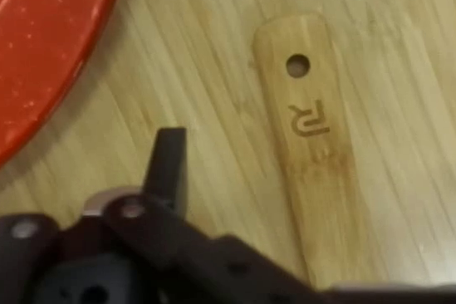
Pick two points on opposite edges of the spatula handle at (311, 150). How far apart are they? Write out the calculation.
Physical size ≈ 2.6 cm
Endpoints: (277, 159), (351, 142)
Size in the image = √((351 - 277)² + (159 - 142)²) = 76 px
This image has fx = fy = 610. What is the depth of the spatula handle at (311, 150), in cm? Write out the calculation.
Distance from the camera = focal length · physical size / size in the image = 610 · 2.6 / 76 = 20.9 cm
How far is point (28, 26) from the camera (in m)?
0.189
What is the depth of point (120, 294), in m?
0.115
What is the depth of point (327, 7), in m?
0.208
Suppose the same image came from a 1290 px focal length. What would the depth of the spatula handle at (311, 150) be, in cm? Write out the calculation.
Distance from the camera = focal length · physical size / size in the image = 1290 · 2.6 / 76 = 44.1 cm
